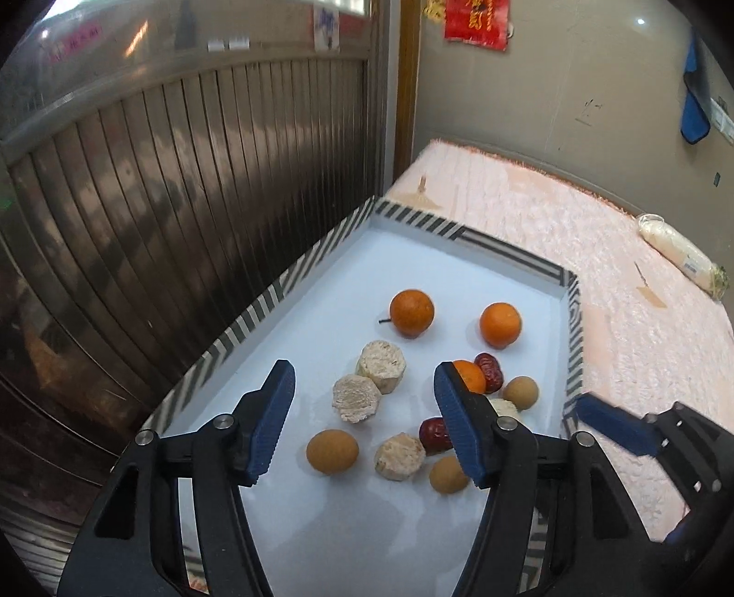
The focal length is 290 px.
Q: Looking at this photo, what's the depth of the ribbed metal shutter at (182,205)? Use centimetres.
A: 22.9 centimetres
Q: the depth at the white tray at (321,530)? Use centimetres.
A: 11.9 centimetres
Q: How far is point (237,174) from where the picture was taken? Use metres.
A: 0.286 metres
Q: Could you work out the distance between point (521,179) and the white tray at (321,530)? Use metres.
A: 0.599 metres
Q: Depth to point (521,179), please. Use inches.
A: 18.3 inches
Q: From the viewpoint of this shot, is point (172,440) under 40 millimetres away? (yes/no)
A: No
